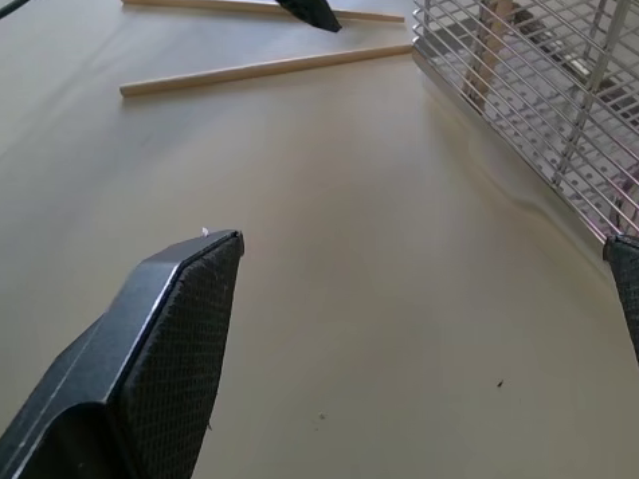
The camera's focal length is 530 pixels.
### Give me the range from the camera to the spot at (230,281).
About 3.9 inches.

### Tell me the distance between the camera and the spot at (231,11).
16.1 inches, roughly.

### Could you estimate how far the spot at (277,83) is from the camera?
About 14.1 inches.

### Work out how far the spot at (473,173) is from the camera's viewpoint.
11.7 inches.

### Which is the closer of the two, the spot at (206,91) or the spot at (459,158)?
The closer one is the spot at (459,158).

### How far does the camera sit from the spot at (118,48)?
15.6 inches, roughly.

